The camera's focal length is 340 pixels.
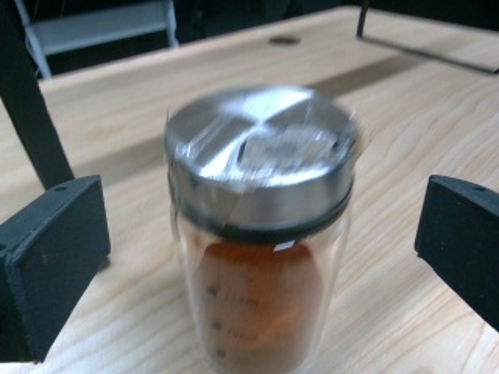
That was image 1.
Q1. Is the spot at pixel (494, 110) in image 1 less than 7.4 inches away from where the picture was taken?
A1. No.

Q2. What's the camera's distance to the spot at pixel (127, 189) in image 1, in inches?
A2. Close to 12.4 inches.

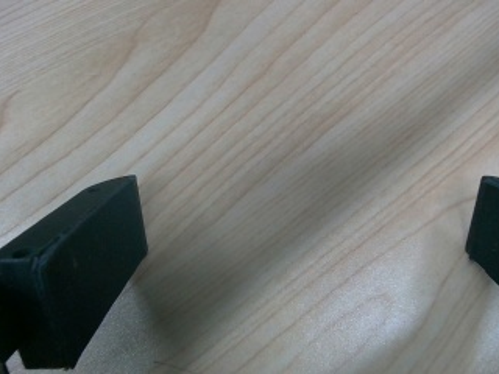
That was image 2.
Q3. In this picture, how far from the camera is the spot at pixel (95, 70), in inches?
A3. It's 5.8 inches away.

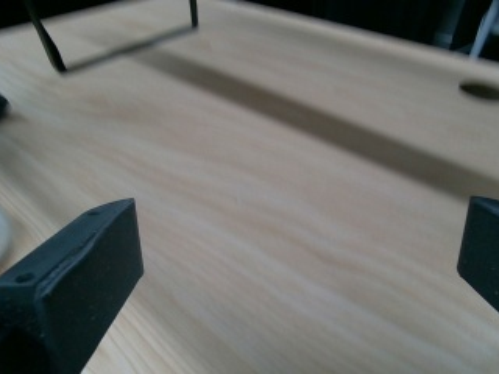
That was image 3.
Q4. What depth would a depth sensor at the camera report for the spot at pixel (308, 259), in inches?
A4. It's about 7.0 inches away.

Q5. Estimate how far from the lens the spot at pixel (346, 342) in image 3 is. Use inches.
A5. Looks like 5.7 inches.

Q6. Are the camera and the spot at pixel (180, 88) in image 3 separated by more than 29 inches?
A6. No.

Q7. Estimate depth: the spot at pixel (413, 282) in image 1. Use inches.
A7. Roughly 9.0 inches.

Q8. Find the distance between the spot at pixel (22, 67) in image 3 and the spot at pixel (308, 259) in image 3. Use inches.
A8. roughly 13.0 inches

